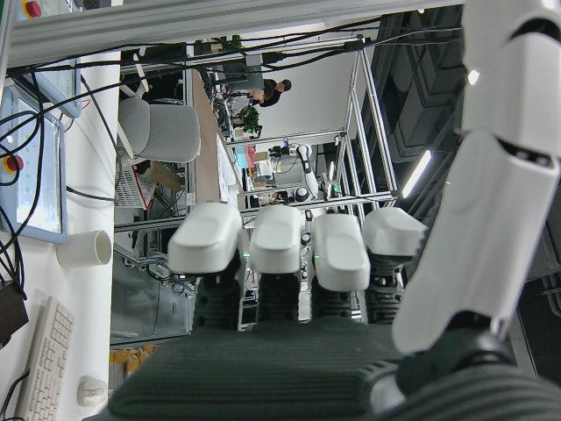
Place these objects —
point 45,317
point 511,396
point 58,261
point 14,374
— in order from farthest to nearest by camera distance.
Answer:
point 58,261, point 45,317, point 14,374, point 511,396

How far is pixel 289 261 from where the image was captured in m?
0.171

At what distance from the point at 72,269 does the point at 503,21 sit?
1.065 metres

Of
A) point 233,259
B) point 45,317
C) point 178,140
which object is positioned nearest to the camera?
point 233,259

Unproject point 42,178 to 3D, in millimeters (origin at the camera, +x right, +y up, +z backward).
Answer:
(-514, 75, -872)

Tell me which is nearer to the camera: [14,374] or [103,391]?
[14,374]

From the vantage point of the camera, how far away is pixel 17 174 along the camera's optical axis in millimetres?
709

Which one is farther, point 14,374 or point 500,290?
point 14,374

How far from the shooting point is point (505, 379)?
0.114m

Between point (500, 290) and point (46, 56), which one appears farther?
point (46, 56)

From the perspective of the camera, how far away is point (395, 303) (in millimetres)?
186

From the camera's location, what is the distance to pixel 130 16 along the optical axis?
1.904 feet

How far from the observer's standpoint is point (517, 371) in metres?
0.117

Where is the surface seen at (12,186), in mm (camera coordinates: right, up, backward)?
(-500, 50, -753)

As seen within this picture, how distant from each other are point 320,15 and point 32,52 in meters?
0.416

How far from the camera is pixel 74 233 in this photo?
968 millimetres

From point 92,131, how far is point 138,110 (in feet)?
2.778

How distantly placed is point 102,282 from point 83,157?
1.151 ft

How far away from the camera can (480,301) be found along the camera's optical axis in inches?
4.96

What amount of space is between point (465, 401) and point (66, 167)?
1.087 m

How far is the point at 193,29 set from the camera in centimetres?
57.8

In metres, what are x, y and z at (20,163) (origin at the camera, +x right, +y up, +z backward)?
(-0.490, 0.093, -0.760)
